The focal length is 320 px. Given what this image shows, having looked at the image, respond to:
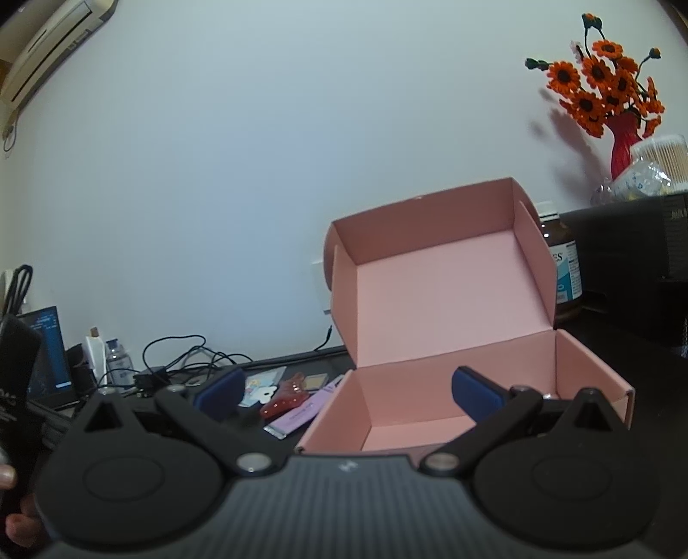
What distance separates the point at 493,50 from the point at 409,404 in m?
0.707

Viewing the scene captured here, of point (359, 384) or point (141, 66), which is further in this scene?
point (141, 66)

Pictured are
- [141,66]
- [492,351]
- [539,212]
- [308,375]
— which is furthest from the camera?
[141,66]

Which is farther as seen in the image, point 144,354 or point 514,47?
point 144,354

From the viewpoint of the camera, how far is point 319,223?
0.580 m

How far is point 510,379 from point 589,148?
0.609m

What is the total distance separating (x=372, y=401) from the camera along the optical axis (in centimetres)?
25.7

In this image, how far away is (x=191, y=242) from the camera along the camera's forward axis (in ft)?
2.039

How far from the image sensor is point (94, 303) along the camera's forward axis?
0.689 m

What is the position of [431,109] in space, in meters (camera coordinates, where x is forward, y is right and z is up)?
(0.524, 0.164, 0.354)

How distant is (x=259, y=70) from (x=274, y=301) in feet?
1.662

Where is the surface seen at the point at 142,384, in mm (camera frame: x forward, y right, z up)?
(528, -410, -186)

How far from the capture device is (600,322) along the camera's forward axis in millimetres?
319

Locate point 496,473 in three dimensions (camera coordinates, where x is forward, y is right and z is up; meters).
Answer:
(0.049, 0.029, -0.035)

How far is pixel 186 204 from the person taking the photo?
0.613 meters

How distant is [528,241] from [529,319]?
64 millimetres

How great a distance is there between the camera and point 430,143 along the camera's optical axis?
0.534 metres

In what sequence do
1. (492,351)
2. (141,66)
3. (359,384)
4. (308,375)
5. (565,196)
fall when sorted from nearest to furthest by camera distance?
(492,351) → (359,384) → (308,375) → (565,196) → (141,66)

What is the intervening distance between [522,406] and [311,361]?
462mm

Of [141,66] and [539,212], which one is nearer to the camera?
[539,212]

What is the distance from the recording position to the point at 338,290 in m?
0.260

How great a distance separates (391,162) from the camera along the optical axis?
21.60 inches

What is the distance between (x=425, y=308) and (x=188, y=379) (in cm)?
49.5
